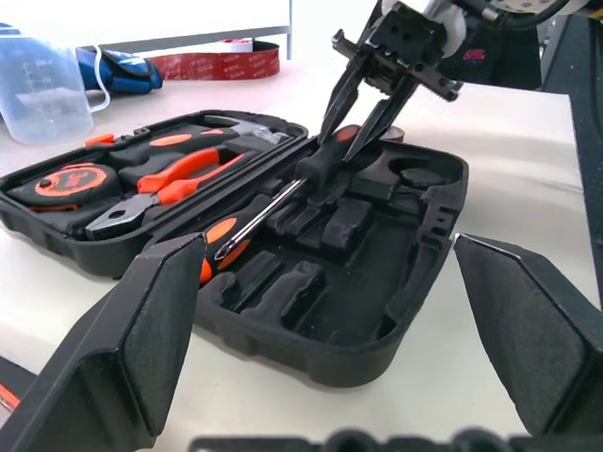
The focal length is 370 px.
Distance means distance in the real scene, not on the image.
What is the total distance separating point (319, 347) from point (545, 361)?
84mm

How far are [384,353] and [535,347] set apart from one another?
0.254 feet

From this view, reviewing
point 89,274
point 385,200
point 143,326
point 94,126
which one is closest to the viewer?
point 143,326

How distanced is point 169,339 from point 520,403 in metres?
0.071

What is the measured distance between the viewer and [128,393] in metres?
0.062

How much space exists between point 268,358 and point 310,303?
0.035m

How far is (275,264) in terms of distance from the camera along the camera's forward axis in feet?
0.668

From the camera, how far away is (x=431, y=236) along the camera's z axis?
0.676 feet

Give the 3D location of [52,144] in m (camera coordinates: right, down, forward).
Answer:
(-0.266, -0.089, 0.393)

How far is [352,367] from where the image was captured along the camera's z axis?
140 mm

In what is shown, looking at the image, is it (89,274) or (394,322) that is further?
(89,274)

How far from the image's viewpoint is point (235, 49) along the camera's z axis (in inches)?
30.70

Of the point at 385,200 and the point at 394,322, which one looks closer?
the point at 394,322

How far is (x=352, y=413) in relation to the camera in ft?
0.457

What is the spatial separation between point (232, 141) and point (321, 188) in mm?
119

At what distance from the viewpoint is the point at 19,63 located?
0.365m

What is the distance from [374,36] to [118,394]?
0.283 m

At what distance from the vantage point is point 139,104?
0.545 meters

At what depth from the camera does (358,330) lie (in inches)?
6.64

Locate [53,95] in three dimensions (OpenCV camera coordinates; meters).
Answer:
(-0.264, -0.141, 0.391)

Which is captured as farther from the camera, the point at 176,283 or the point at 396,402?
the point at 396,402

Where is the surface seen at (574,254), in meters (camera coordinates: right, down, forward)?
(0.177, 0.017, 0.239)

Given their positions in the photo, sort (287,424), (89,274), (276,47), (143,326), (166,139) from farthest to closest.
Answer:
(276,47)
(166,139)
(89,274)
(287,424)
(143,326)
